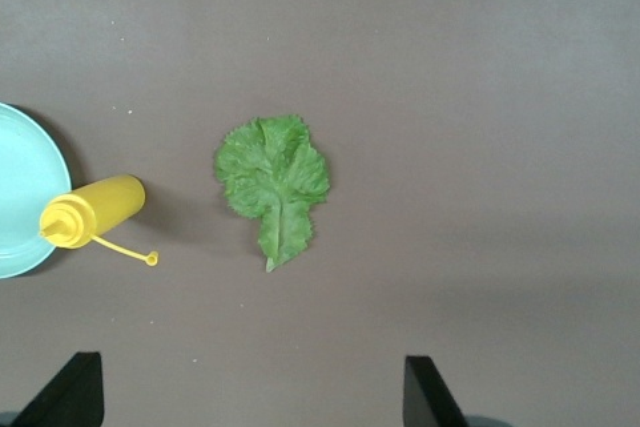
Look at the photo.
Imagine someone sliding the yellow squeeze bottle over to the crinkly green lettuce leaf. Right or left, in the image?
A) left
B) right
B

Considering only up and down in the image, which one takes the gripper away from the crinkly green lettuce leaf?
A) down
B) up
A

